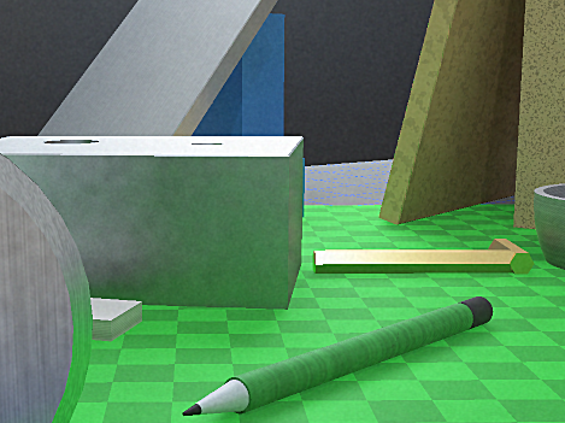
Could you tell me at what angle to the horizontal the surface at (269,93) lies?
about 90 degrees
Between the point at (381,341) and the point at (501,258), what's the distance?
about 12.4 cm
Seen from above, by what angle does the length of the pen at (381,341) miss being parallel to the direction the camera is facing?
about 39 degrees
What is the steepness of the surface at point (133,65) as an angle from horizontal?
about 40 degrees
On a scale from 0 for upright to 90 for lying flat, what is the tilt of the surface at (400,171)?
about 0 degrees
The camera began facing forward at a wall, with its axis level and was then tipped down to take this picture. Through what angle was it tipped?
about 8 degrees
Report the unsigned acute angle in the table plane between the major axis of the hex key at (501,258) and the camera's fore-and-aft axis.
about 87 degrees
